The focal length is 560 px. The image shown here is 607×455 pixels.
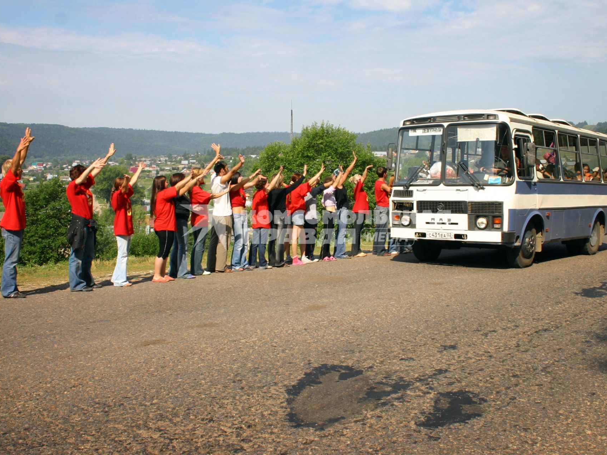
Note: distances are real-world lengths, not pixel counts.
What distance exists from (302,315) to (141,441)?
11.8ft

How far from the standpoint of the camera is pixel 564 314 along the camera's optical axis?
7.10 m

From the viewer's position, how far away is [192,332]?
6.22m

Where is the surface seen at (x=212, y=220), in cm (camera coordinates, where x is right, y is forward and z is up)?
(-179, 1101, 14)

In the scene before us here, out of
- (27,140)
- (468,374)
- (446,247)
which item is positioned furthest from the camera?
(446,247)

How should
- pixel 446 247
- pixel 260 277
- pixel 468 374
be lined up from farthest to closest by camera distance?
pixel 446 247
pixel 260 277
pixel 468 374

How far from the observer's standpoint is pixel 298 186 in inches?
481

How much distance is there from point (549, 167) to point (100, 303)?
9.52 meters

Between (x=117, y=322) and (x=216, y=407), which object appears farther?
(x=117, y=322)

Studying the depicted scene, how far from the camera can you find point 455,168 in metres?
11.1

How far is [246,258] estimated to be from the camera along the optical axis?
1221 cm

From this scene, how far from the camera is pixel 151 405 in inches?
164

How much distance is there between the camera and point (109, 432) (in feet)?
12.2

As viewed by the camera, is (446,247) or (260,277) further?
(446,247)

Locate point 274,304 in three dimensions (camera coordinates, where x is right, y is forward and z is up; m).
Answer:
(-0.40, 7.72, -1.06)

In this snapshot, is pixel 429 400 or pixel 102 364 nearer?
pixel 429 400

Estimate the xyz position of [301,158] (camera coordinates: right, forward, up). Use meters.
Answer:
(-0.25, 67.58, 8.36)

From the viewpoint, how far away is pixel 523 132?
36.5ft

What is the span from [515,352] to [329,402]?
2.32 m

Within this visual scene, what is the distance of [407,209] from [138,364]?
767 centimetres

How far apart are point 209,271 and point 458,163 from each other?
5386mm

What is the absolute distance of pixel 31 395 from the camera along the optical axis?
4.39m

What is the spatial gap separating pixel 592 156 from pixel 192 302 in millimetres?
11248
